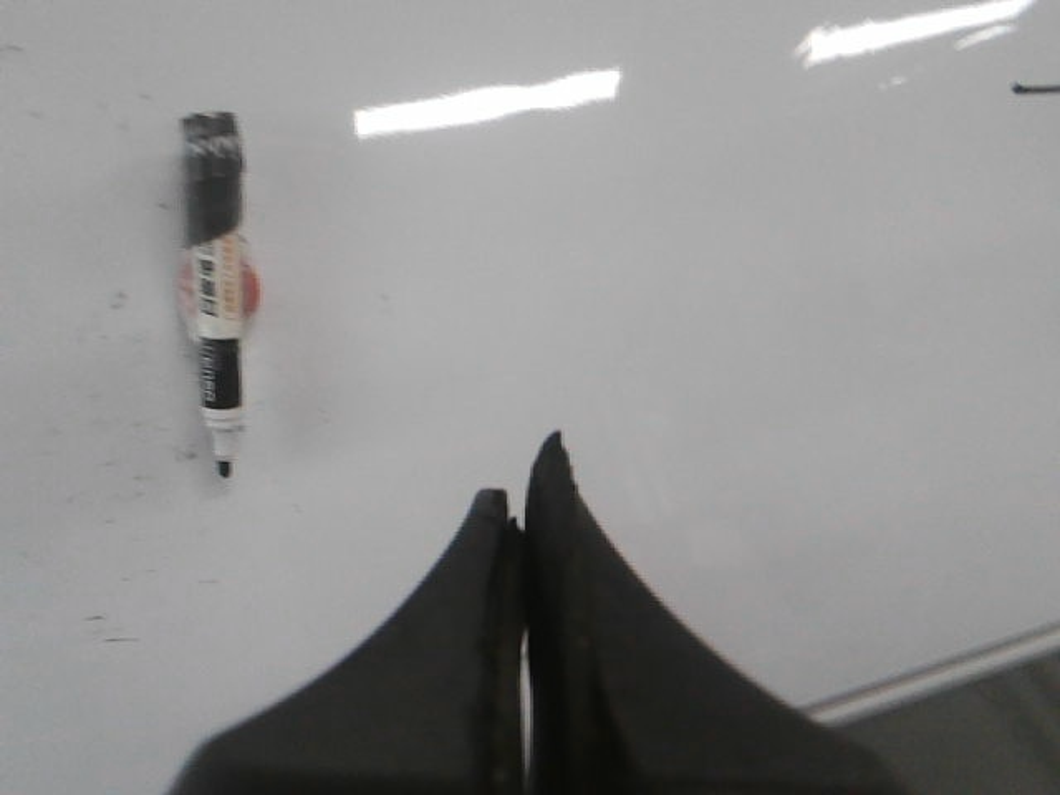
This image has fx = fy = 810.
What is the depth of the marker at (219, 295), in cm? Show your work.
Real size ≈ 13.9 cm
Edges: (211, 113), (227, 475)
Size in the image = √((227 - 211)² + (475 - 113)²) = 362 px
Distance from the camera = focal length × real size / size in the image = 810 × 13.9 / 362 = 31.1 cm
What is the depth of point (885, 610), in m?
0.45
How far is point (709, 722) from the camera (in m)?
0.06
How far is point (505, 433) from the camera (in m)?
0.37
